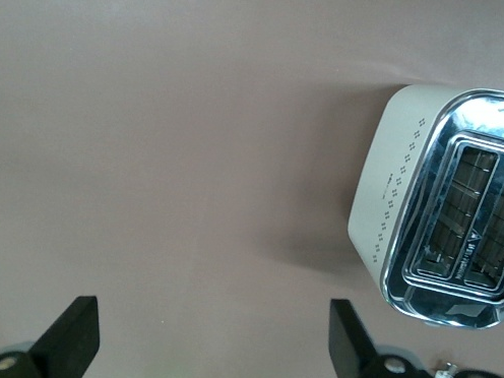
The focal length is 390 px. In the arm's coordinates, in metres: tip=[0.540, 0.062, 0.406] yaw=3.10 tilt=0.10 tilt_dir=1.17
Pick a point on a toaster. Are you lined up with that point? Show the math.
Toaster: pixel (458, 200)
Where the gripper would land: (242, 147)
Offset right in the picture ≈ 0.230 m
Offset up in the picture ≈ -0.030 m
Picture right, in the arm's axes = (cos(yaw), sin(yaw)) = (cos(3.10), sin(3.10)) = (-0.999, 0.042)
Picture up, in the arm's axes = (-sin(yaw), cos(yaw)) = (-0.042, -0.999)
Move = offset right · picture right + offset up · picture up = 0.230 · (-0.999, 0.042) + (-0.030) · (-0.042, -0.999) = (-0.229, 0.040) m
Target = tip + move = (0.540, 0.062) + (-0.229, 0.040) = (0.311, 0.102) m
Length of the move = √((-0.229)² + 0.040²) = 0.232 m
Lined up (within 0.02 m)? 0.232 ≥ 0.02, so no
